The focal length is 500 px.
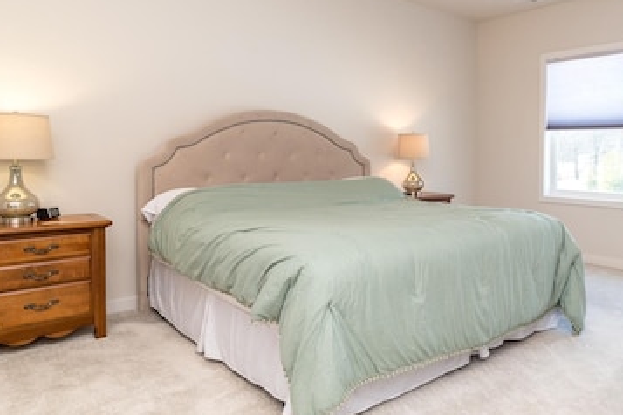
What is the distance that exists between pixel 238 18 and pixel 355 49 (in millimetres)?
1149

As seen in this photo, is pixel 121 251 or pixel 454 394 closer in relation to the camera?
pixel 454 394

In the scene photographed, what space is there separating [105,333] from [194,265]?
32.3 inches

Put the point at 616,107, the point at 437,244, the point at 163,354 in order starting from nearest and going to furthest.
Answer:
the point at 437,244
the point at 163,354
the point at 616,107

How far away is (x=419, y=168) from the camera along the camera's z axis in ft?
17.0

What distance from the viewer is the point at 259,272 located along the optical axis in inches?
86.8

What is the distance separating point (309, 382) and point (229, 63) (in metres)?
2.71

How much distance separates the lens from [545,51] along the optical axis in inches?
188

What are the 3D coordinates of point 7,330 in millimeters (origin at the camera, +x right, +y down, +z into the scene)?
(-1489, 599, 2911)

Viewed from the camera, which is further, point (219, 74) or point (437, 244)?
point (219, 74)

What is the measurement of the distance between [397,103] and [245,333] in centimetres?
310

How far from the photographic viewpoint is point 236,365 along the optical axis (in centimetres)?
259

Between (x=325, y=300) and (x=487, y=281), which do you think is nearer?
(x=325, y=300)

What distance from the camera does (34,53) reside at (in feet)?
10.6

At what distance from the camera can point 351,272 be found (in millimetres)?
2011

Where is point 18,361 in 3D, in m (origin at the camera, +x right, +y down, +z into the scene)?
(-1.42, 0.75, 2.88)

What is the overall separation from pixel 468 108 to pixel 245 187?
317 centimetres

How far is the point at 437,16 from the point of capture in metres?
5.10

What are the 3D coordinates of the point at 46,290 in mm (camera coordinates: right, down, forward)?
(-1361, 418, 2993)

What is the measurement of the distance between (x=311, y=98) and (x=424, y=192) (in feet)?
5.38

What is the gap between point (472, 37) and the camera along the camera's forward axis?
5446 millimetres

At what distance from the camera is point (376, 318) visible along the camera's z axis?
208cm

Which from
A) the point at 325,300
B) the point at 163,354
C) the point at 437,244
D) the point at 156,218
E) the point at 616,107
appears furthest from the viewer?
the point at 616,107
